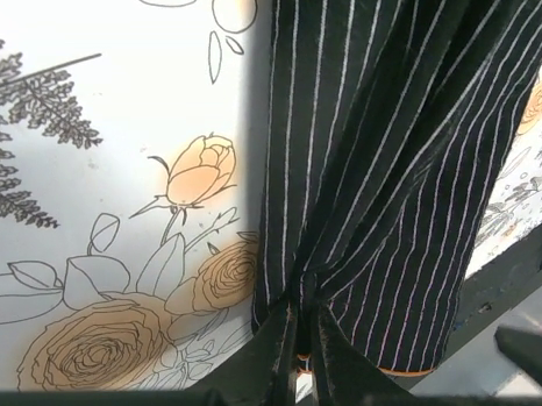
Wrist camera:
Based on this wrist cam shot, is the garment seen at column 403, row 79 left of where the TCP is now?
no
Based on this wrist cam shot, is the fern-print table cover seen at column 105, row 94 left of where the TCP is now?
yes
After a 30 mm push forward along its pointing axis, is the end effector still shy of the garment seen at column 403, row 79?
no
